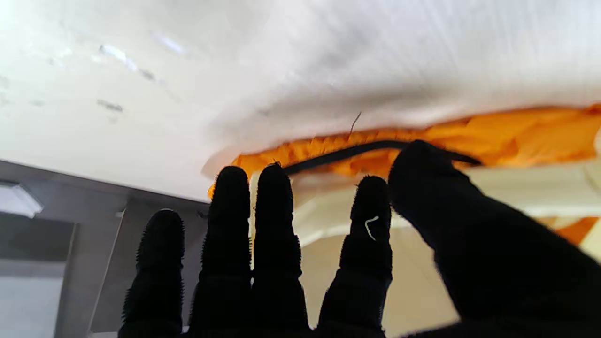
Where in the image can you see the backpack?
(517, 188)

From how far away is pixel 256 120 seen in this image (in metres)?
0.22

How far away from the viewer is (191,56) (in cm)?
15.3

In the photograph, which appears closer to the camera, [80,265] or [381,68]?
[381,68]

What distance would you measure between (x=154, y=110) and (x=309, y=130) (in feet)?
0.43

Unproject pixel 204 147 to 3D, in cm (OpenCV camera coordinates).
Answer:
(-9.4, -2.3, 27.7)

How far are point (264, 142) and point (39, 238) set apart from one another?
1.259 ft

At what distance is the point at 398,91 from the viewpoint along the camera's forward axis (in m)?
0.17

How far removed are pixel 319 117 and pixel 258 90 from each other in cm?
5.7

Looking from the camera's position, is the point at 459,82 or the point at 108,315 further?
the point at 108,315

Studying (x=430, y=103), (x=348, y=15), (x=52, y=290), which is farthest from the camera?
(x=52, y=290)

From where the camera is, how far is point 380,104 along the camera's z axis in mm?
190

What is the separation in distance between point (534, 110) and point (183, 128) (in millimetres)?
283

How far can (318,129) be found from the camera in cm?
22.9

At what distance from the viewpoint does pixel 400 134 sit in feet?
0.76

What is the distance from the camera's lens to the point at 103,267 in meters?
0.41

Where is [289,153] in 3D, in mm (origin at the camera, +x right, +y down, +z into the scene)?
(-3, -16, 261)

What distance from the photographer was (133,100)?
19.8 centimetres
